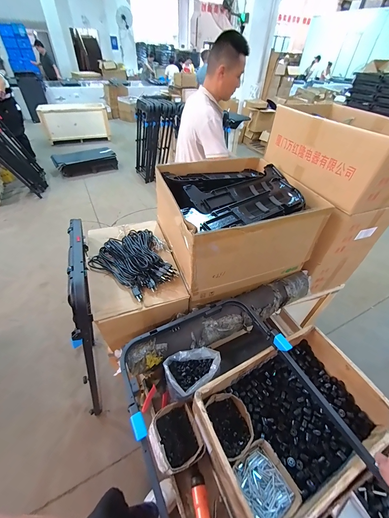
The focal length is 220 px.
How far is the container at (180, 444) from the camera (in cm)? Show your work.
Edges: (162, 408), (186, 469)
Actual size ≈ 20.9 cm
Apparent size = √((186 - 162)² + (469 - 408)²) = 66 px
Depth = focal length · actual size / apparent size = 220 · 20.9 / 66 = 69.7 cm
